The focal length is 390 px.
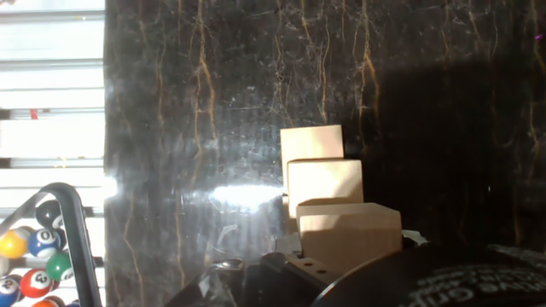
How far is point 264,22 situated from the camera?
1.147 feet

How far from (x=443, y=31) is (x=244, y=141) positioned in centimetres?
20.1

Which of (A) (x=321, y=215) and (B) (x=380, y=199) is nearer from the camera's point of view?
(A) (x=321, y=215)

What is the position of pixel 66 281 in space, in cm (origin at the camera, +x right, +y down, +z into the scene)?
(-18.9, 11.2, 34.7)

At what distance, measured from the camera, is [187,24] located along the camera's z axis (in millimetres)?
352

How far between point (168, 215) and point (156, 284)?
0.062m

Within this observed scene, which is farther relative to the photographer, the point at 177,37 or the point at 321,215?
the point at 177,37

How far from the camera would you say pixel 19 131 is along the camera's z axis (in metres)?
0.355

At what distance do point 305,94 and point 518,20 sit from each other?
19.8 centimetres

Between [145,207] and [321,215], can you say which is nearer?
[321,215]

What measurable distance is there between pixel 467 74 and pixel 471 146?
2.49 inches

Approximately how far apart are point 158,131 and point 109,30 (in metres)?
0.104

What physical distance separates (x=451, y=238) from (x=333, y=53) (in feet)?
0.631

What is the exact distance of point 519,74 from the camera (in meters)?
0.340

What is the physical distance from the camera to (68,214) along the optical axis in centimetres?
34.1

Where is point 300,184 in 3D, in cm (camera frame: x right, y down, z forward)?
(1.4, 1.8, 24.6)

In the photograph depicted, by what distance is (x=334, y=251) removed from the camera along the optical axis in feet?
0.577

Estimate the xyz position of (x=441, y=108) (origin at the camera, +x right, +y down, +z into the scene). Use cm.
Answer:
(14.3, -4.2, 34.1)

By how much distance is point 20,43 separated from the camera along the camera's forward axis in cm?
35.8

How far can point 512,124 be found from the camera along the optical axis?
33.8 centimetres

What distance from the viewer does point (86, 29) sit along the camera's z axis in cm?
35.6
